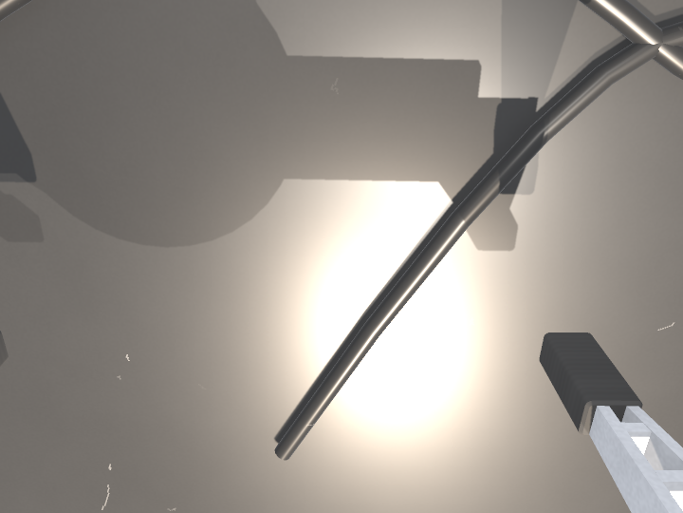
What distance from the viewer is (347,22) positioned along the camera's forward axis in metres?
0.12

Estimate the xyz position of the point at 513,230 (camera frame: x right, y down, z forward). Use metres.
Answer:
(0.043, -0.007, 0.141)

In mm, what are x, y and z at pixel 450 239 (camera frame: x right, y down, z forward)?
(26, -4, 136)

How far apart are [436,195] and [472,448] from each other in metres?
0.08

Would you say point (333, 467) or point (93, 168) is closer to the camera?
point (93, 168)

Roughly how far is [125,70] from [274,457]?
0.379 feet

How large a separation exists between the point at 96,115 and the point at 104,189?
1.8cm

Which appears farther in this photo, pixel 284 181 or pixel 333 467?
pixel 333 467

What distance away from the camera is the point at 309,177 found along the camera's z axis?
0.14 m

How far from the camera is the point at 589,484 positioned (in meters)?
0.18

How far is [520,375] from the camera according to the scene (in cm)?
15.9

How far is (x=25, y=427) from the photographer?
6.54 inches

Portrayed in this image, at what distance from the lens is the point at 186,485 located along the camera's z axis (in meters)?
0.18

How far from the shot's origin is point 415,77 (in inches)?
4.93

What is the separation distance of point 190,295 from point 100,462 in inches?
2.63

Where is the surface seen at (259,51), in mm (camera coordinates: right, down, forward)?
(-18, -45, 123)

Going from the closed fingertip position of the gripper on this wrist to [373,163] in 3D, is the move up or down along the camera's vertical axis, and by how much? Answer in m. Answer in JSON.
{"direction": "up", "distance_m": 0.039}

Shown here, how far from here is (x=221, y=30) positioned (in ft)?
0.40

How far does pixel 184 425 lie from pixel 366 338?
63 mm

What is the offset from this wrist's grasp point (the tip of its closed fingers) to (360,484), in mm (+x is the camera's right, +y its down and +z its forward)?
(19, 54, 65)

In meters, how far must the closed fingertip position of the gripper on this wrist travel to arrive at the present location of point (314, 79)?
0.06

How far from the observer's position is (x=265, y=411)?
16.4cm

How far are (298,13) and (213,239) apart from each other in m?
0.06

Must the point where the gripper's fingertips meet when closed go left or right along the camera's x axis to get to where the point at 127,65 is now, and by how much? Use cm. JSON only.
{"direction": "left", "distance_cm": 3.4}

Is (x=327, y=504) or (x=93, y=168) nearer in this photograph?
(x=93, y=168)
